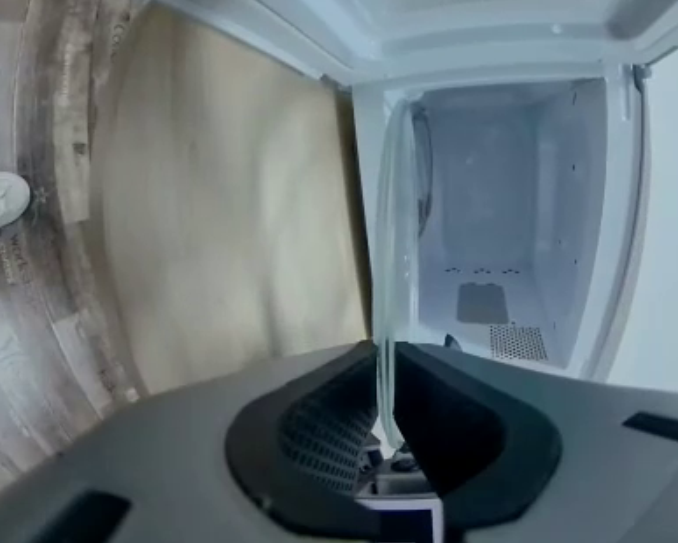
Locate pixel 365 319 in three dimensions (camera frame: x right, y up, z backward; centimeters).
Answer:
(2.9, -5.6, -30.6)

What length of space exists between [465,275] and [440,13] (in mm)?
402

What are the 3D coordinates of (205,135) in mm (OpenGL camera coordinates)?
(-63, 59, -107)

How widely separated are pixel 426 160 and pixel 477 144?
95 mm

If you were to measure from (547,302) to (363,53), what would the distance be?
375 mm

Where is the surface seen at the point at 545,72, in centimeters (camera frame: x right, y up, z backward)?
(14.2, 13.4, -11.4)

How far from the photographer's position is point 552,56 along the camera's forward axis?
0.096 meters

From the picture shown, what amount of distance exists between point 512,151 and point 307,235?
1.199 ft

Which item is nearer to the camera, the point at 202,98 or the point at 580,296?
the point at 202,98

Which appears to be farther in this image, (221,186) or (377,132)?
(377,132)

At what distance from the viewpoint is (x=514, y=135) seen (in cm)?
32.0

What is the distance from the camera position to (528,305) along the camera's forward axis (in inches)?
12.61

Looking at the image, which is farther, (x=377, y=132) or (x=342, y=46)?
(x=377, y=132)

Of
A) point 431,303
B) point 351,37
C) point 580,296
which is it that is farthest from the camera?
point 431,303

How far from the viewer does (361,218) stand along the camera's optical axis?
26.9cm

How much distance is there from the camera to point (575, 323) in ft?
0.658

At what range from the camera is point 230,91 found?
0.111m

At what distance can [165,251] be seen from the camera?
0.103m

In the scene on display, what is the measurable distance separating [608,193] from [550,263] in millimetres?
208

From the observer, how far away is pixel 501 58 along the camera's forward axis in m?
0.111

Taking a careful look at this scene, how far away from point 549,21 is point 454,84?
0.290 feet

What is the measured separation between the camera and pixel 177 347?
0.114m

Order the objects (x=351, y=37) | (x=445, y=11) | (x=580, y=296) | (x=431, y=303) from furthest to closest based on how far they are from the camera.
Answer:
(x=431, y=303), (x=580, y=296), (x=351, y=37), (x=445, y=11)
